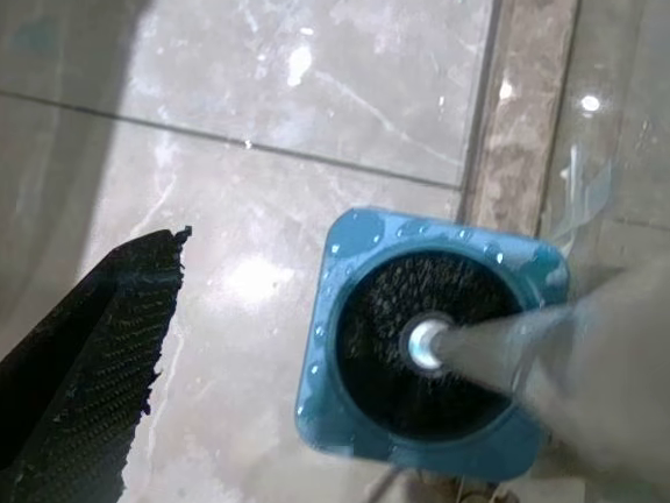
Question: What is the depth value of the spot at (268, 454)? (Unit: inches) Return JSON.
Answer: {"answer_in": 18.5}

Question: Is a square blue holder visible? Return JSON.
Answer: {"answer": true}

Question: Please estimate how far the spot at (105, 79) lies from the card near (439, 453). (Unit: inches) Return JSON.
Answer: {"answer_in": null}

